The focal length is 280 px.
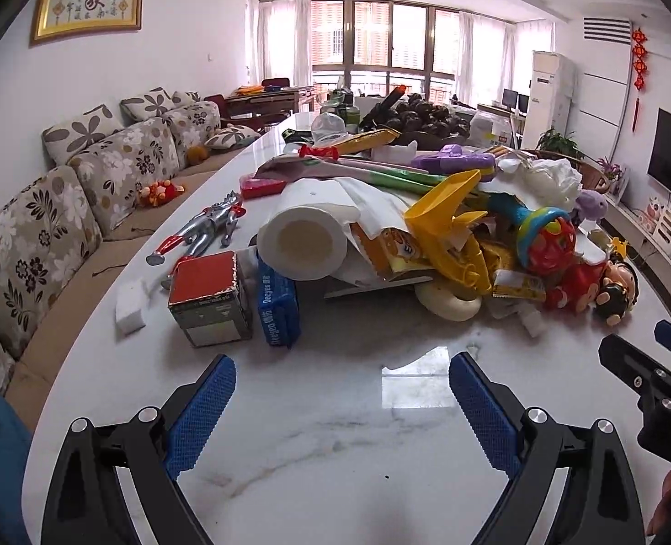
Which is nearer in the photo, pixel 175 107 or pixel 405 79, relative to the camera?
pixel 175 107

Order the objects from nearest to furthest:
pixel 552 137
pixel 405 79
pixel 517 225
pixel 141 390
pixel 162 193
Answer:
1. pixel 141 390
2. pixel 517 225
3. pixel 162 193
4. pixel 552 137
5. pixel 405 79

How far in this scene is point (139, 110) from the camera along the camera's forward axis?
1261mm

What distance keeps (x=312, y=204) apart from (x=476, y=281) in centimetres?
13.4

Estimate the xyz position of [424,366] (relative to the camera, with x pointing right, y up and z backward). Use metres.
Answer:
(0.063, -0.065, -0.183)

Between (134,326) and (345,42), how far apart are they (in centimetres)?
478.5

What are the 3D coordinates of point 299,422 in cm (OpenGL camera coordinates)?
(-2.3, -9.2, -15.5)

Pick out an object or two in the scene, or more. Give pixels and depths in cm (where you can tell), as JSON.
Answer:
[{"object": "long white marble table", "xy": [333, 442], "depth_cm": 14.4}, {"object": "floral-patterned sofa", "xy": [45, 223]}]

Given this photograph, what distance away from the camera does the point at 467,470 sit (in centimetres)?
12.7

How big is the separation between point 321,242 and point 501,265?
150 millimetres

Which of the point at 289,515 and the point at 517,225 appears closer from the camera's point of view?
the point at 289,515

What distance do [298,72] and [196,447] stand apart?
184.58 inches

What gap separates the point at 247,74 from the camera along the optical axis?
3.045m

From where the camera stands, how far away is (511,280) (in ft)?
0.658

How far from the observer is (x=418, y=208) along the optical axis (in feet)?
0.594

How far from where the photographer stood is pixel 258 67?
3.236 metres

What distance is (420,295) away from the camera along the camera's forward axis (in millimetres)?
211

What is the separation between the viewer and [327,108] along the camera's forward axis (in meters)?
0.594
